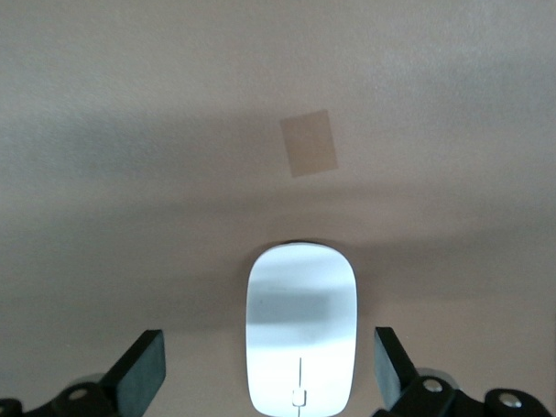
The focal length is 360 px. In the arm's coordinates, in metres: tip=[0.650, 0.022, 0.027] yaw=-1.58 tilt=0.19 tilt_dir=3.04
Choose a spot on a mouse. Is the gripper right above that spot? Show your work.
Mouse: pixel (301, 302)
Where the gripper would land: (274, 309)
Gap right in the picture ≈ 0.015 m
Gap up in the picture ≈ 0.002 m
Picture right, in the arm's axes = (cos(yaw), sin(yaw)) = (cos(-1.58), sin(-1.58)) = (-0.009, -1.000)
Picture up, in the arm's axes = (-sin(yaw), cos(yaw)) = (1.000, -0.009)
Move = gap right × picture right + gap up × picture up = 0.015 × (-0.009, -1.000) + 0.002 × (1.000, -0.009) = (0.002, -0.015) m
Goal = tip + move = (0.650, 0.022) + (0.002, -0.015) = (0.652, 0.007) m
Length of the move = √(0.002² + (-0.015)²) = 0.015 m
Lined up (within 0.02 m)? 0.015 < 0.02, so yes
